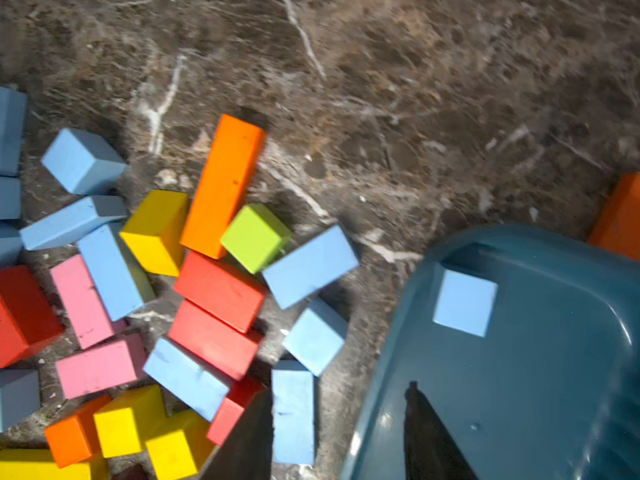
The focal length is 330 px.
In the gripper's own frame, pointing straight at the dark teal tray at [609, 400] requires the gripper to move down.
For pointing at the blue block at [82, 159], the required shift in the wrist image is up.
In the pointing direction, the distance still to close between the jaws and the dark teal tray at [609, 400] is 78 millimeters.
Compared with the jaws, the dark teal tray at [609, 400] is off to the right.
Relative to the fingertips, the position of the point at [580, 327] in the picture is higher.
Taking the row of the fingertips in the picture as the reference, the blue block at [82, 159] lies above it.
